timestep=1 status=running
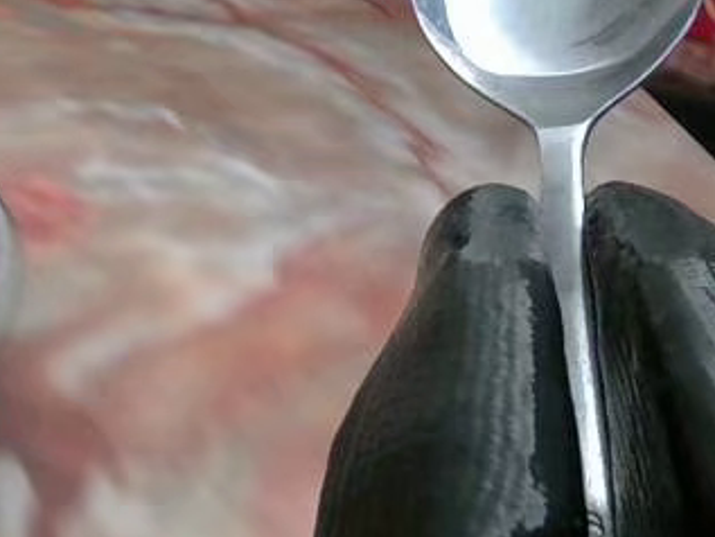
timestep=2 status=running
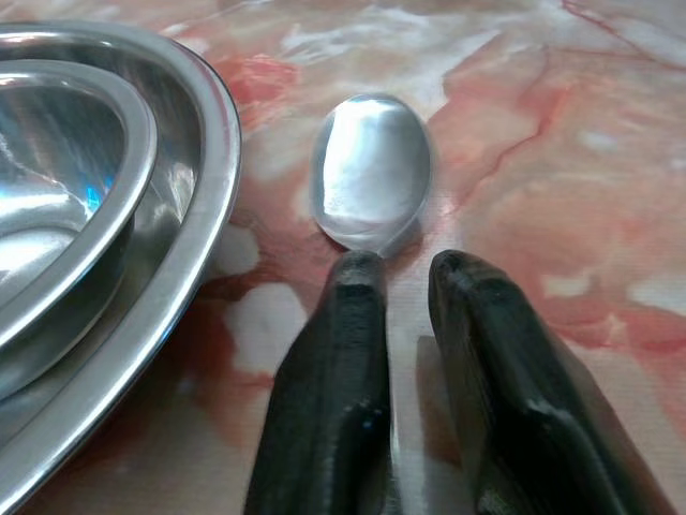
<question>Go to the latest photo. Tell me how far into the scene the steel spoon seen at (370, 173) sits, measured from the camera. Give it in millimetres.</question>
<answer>Close to 148 millimeters.</answer>
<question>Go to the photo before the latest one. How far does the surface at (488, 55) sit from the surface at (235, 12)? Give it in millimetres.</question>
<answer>I'd say 492 millimeters.</answer>
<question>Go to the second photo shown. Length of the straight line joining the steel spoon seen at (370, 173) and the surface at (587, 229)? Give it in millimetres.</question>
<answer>Roughly 71 millimeters in a straight line.</answer>
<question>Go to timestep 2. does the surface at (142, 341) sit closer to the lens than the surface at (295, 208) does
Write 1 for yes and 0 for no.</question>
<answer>1</answer>
